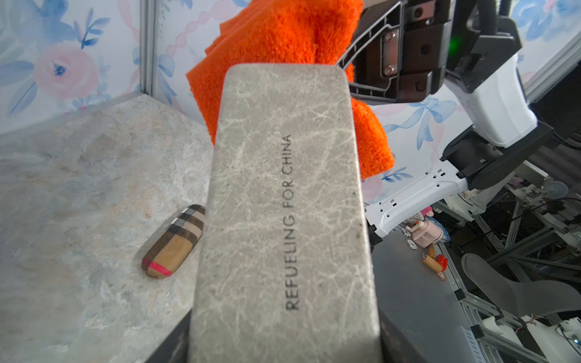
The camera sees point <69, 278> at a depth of 12 inches.
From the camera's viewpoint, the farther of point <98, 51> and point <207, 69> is point <98, 51>.
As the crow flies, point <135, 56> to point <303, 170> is 33 inches.
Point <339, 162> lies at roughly 3 inches from the camera.
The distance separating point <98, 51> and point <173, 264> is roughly 22 inches.
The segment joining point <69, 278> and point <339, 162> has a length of 17 inches.
